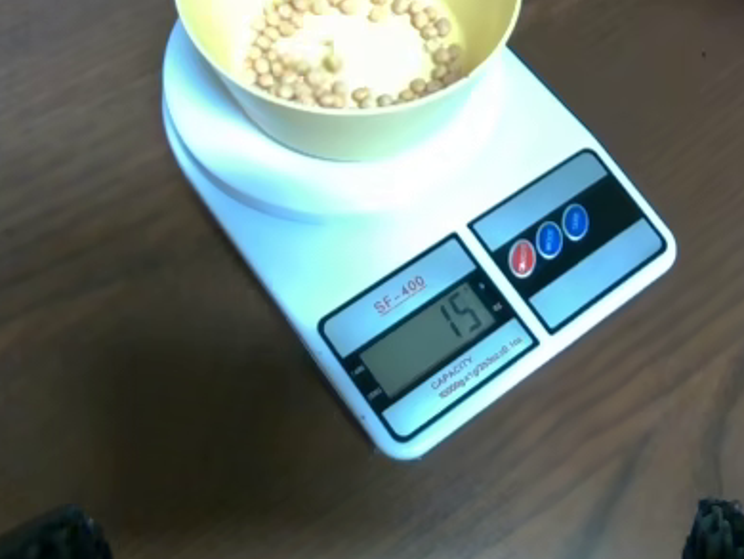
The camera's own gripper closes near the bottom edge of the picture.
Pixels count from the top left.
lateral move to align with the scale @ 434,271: Right 14 millimetres.
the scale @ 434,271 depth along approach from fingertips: 157 millimetres.
